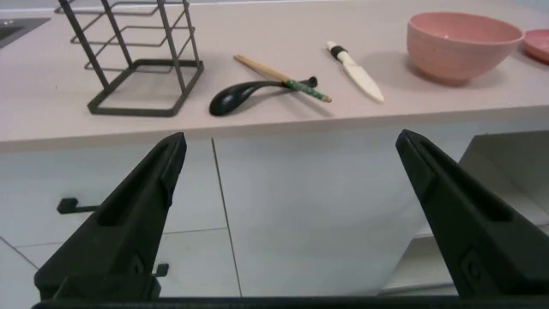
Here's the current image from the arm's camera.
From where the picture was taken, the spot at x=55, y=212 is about 44 centimeters away.
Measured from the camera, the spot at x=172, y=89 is 40 centimeters away.
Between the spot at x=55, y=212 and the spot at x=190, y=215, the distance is 21 centimeters.
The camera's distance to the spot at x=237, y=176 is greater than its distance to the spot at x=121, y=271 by 34 centimeters.
